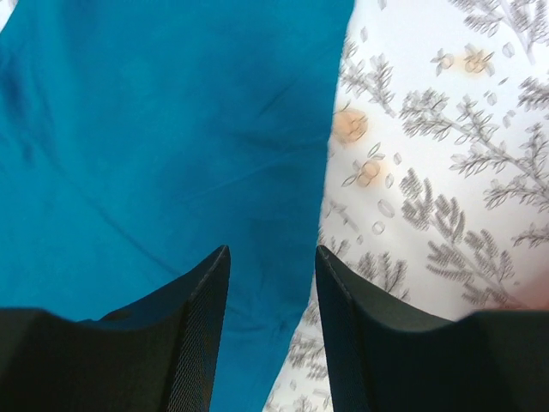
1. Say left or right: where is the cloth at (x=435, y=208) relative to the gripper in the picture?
right
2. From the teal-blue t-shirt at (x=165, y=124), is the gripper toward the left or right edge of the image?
right
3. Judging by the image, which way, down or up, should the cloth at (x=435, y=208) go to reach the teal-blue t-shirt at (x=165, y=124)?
up
